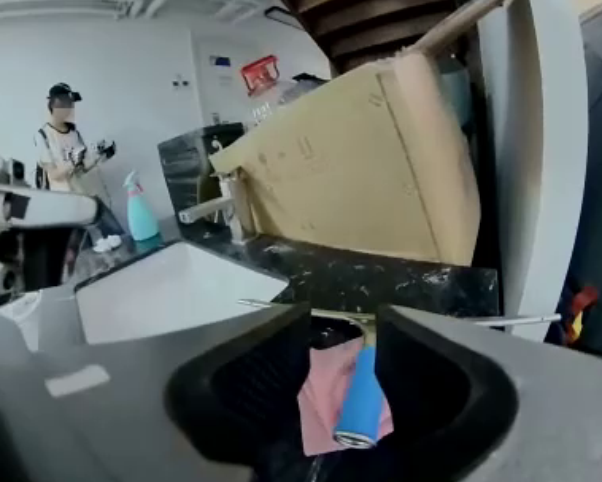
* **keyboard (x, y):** no keyboard in this image
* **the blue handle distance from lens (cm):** 17.9
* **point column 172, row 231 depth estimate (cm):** 72.3
